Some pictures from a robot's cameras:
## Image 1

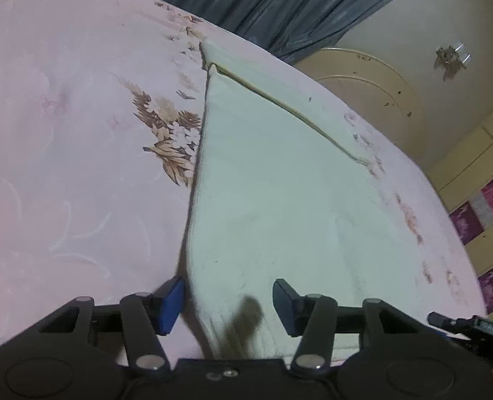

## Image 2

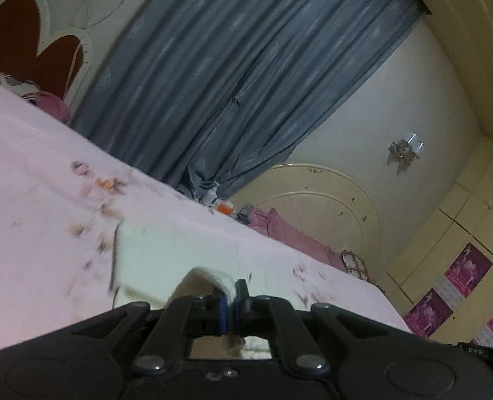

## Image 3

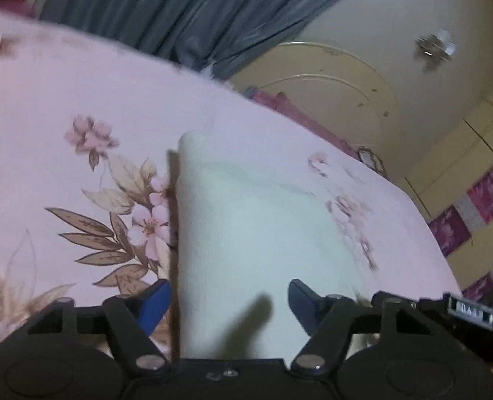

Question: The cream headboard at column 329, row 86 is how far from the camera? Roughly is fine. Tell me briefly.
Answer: That's 1.67 m.

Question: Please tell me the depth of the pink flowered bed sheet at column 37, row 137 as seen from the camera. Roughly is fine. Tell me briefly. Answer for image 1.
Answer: Estimated at 0.15 m.

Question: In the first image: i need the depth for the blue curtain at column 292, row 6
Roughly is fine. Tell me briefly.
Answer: The blue curtain at column 292, row 6 sits about 1.46 m away.

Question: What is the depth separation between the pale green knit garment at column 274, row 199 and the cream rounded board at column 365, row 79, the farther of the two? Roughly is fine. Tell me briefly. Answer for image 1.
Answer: Depth difference is 1.62 m.

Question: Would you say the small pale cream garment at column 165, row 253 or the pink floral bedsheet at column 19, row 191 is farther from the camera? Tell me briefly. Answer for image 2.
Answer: The small pale cream garment sits farther back.

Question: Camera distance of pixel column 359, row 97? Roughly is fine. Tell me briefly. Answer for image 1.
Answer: Close to 2.00 m.

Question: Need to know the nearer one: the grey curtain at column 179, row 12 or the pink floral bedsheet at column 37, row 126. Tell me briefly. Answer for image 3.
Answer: the pink floral bedsheet

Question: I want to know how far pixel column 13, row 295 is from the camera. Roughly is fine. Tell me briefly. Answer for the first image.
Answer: Roughly 0.09 m.

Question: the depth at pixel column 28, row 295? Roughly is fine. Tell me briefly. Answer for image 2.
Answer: Roughly 0.21 m from the viewpoint.

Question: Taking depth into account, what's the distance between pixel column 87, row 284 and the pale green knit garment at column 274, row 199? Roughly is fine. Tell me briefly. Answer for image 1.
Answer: Just about 0.19 m.

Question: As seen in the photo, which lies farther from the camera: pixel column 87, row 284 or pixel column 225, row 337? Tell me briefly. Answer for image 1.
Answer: Pixel column 225, row 337 is the farther one.

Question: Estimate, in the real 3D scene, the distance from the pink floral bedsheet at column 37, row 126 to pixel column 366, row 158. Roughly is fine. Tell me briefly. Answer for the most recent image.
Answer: Close to 2.33 m.

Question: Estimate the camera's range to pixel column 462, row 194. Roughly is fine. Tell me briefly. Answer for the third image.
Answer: The depth is 2.01 m.

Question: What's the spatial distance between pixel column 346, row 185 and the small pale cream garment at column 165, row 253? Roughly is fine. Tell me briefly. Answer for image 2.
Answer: Estimated: 1.98 m.

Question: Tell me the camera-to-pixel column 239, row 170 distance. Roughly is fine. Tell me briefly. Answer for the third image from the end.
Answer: About 0.26 m.

